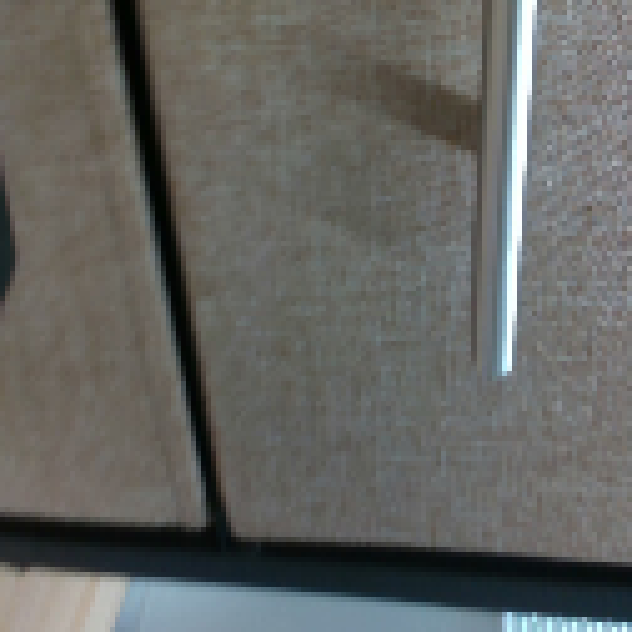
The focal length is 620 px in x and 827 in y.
pixel (474, 534) depth (from camera)	0.233 m
proximity winner pixel (579, 463) vs pixel (218, 22)	pixel (218, 22)
viewer distance to the slim silver bar handle at (504, 183)	0.153 m
camera-nearest of pixel (233, 183) and pixel (127, 569)	pixel (233, 183)
the slim silver bar handle at (504, 183) / pixel (127, 569) distance	0.204 m
